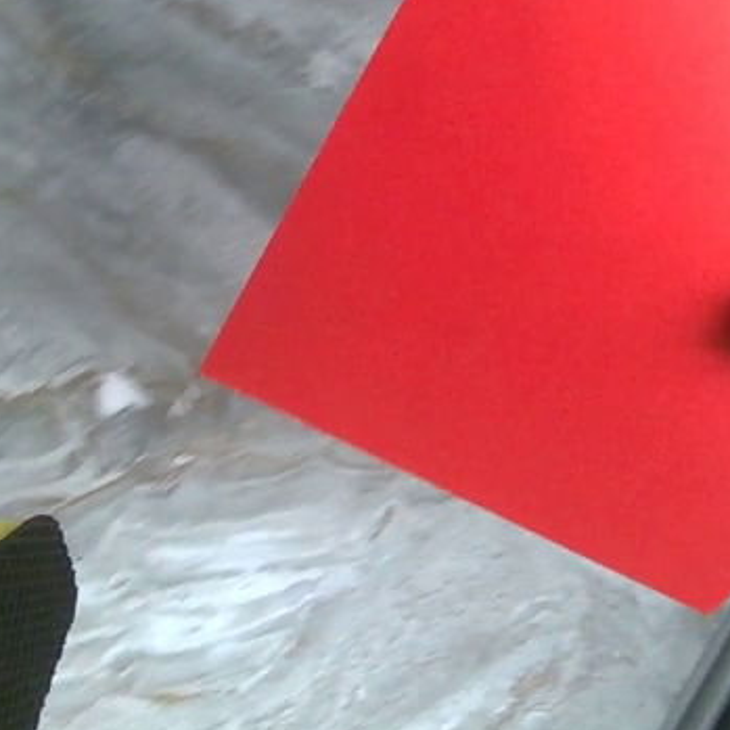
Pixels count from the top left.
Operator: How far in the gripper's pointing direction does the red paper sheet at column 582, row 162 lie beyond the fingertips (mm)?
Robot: roughly 116 millimeters
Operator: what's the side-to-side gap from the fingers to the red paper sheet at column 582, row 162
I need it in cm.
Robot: 3.0 centimeters to the right
